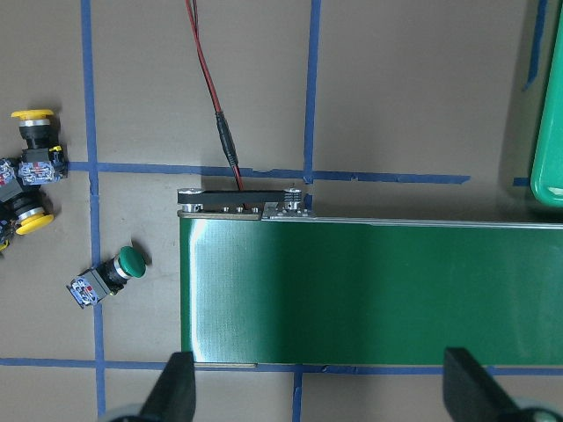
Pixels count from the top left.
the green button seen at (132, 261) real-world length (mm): 36
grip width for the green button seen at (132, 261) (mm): 25
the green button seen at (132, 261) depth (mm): 457
